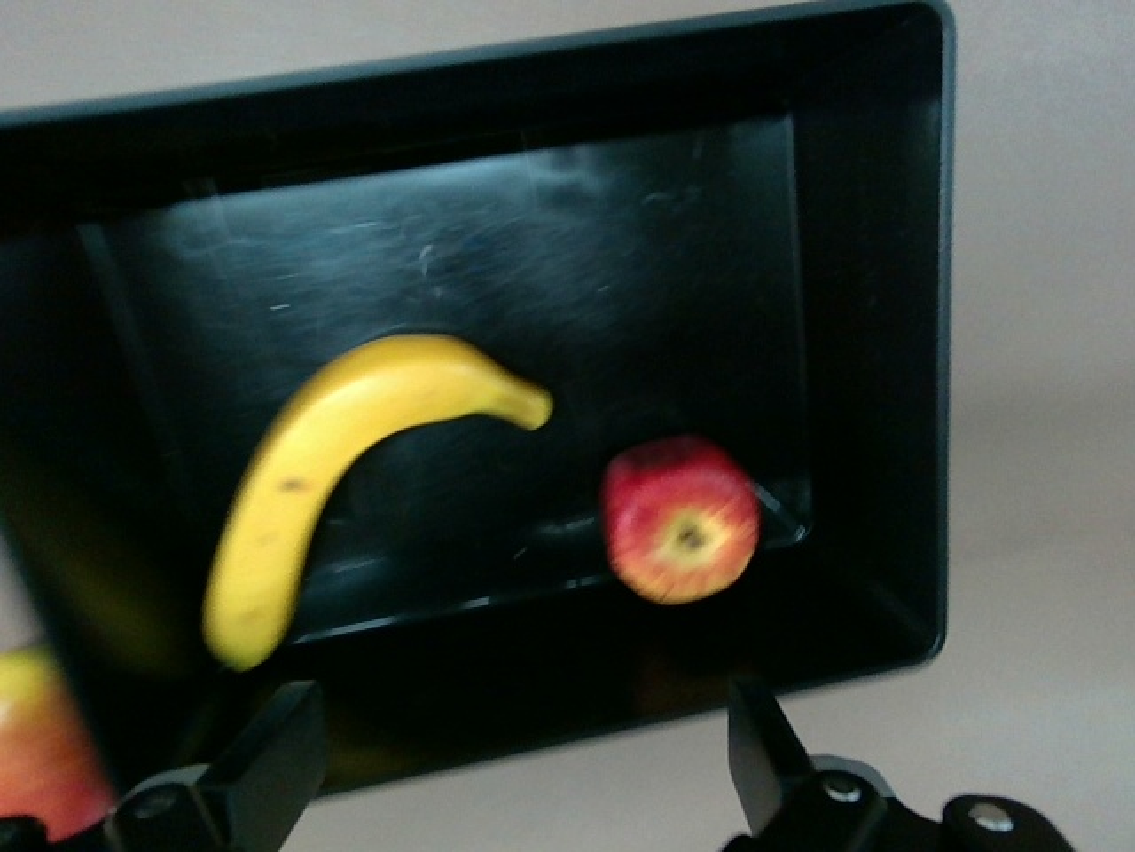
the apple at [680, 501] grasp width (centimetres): 6.6
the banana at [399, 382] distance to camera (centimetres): 28.0
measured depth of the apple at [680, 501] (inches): 11.1
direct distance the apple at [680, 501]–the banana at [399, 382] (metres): 0.124
